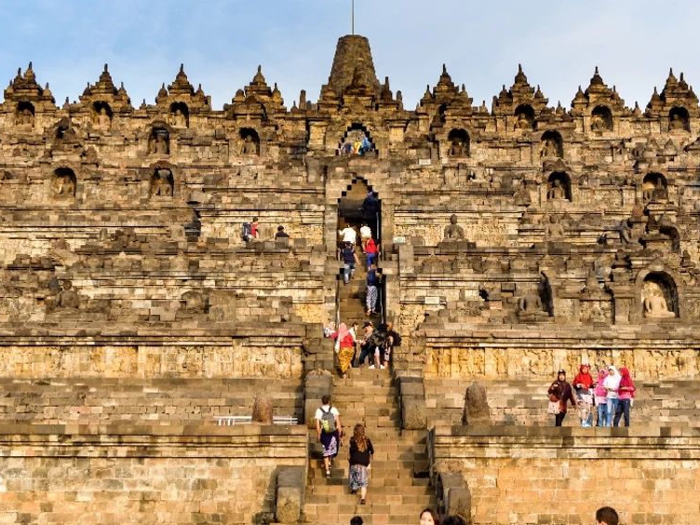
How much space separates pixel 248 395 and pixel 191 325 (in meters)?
2.84

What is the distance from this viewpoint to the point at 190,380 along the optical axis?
1025 inches

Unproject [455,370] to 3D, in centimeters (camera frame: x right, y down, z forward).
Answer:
(262, 267, 2656)

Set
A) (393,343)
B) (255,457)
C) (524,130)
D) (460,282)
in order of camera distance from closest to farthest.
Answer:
(255,457) < (393,343) < (460,282) < (524,130)

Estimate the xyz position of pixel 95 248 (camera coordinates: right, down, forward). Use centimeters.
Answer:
(-829, -47, 3479)

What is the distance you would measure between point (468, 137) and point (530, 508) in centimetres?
3393

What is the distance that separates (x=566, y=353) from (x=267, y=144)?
92.9 ft

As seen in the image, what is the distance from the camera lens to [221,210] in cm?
3853

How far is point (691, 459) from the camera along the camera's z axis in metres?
20.2

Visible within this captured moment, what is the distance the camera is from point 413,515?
18.8m

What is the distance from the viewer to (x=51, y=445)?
19.7 meters

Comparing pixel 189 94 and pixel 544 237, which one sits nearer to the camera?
pixel 544 237

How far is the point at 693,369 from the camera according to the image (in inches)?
1065

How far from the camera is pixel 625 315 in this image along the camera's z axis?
28780 mm

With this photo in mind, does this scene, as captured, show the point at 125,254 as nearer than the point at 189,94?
Yes

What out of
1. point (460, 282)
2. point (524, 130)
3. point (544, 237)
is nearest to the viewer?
point (460, 282)

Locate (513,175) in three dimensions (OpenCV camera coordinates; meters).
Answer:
(6.89, -3.67, 45.20)

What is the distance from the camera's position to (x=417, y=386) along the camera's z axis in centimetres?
2276

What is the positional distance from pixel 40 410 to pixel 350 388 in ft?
23.3

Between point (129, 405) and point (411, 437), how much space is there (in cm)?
696

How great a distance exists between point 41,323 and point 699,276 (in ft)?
65.3

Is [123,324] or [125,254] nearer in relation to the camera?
[123,324]

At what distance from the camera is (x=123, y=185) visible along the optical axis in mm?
45161
